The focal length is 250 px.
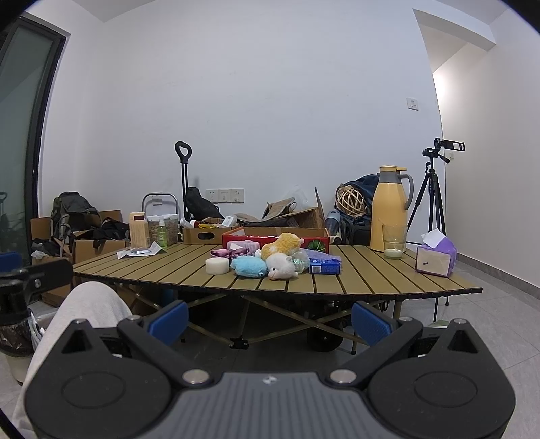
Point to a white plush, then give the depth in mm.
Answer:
[281, 266], 554 mm

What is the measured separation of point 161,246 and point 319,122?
3.897ft

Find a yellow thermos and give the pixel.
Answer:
(388, 206)

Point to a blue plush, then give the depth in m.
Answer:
(249, 266), 0.571 m

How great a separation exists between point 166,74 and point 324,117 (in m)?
1.225

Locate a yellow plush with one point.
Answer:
(282, 244)

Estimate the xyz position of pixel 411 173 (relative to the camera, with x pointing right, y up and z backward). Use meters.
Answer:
(0.916, 0.460, -1.418)

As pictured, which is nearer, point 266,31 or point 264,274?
point 264,274

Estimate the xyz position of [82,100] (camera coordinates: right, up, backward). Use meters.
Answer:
(-1.699, 1.286, -1.489)

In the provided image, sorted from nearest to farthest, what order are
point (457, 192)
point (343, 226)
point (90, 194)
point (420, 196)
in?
point (343, 226), point (420, 196), point (90, 194), point (457, 192)

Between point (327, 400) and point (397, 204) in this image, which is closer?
point (327, 400)

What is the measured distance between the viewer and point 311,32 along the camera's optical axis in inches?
51.80

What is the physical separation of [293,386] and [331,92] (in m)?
1.731

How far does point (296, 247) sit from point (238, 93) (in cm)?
135.0

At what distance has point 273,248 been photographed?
0.603 metres

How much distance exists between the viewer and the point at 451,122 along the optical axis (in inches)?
85.65

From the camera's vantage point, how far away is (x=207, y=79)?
145.1 centimetres

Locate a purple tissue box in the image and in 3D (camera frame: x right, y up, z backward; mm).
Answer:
(435, 258), at (418, -38, -539)

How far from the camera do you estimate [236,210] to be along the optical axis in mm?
1592

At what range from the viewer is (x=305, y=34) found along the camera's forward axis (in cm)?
132.4

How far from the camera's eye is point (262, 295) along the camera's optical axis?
0.505 metres

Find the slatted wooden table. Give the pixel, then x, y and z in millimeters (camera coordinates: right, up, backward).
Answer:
[354, 280], at (190, -84, -548)

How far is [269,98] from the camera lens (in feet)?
4.739
